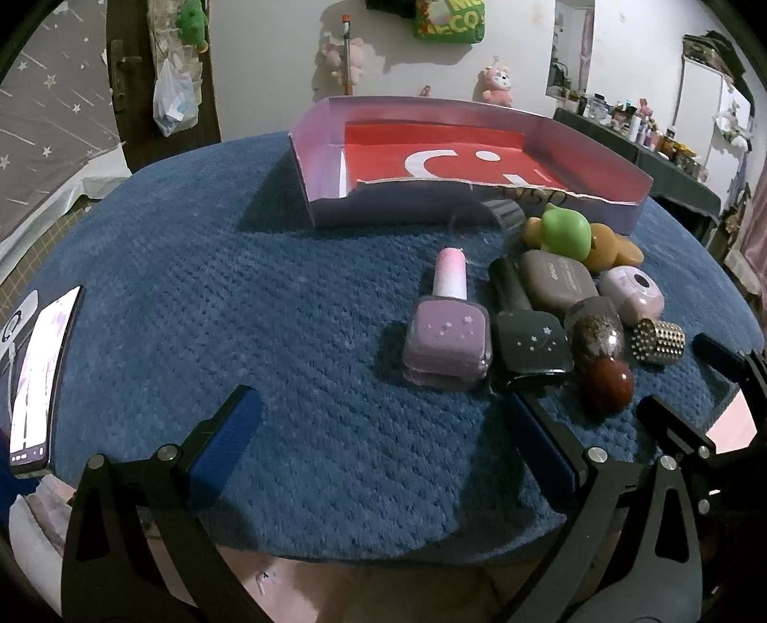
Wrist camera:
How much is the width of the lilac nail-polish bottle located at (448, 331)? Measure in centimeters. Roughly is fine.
3 centimeters
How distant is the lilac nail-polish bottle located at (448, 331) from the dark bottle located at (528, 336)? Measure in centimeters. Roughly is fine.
3 centimeters
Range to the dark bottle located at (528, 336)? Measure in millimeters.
114 millimeters
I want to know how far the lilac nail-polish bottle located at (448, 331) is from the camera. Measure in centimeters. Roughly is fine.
12 centimeters
